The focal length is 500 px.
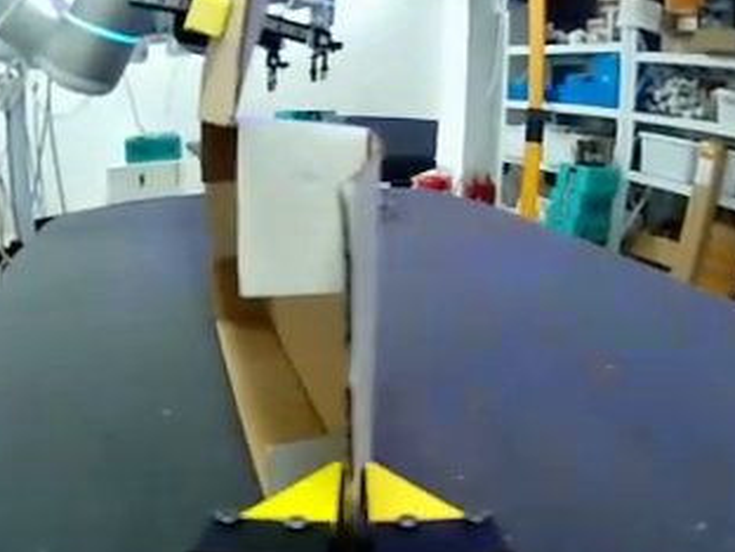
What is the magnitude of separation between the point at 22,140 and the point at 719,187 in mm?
3040

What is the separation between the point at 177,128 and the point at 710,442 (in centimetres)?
316.5

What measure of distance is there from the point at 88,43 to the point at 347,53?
10.134ft

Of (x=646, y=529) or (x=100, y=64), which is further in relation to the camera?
(x=100, y=64)

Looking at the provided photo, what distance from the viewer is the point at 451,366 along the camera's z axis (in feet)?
0.960

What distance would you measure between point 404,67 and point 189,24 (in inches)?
137.82

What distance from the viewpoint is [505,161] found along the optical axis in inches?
140.50

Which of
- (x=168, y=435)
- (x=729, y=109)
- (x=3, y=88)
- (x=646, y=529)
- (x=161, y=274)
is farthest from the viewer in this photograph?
(x=729, y=109)

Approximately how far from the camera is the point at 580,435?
0.741ft

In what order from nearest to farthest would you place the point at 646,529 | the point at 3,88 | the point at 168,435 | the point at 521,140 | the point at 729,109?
the point at 646,529 < the point at 168,435 < the point at 3,88 < the point at 729,109 < the point at 521,140

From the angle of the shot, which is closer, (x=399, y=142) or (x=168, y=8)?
(x=168, y=8)

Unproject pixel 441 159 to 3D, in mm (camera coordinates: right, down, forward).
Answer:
(594, -924, 3822)

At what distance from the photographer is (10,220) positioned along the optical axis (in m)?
1.622

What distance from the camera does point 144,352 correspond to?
288 millimetres

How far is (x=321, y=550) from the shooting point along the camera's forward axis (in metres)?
0.072

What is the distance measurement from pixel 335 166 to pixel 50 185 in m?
3.039

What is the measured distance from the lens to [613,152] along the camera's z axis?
2.666 m

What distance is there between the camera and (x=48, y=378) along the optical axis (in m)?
0.245

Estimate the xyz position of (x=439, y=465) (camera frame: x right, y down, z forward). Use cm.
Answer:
(3.2, 8.4, 20.7)

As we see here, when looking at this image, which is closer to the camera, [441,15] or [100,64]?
[100,64]

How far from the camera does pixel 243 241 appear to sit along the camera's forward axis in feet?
0.396

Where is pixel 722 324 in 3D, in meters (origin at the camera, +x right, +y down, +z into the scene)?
(0.327, 0.044, 0.368)

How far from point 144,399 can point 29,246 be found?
1.317 feet
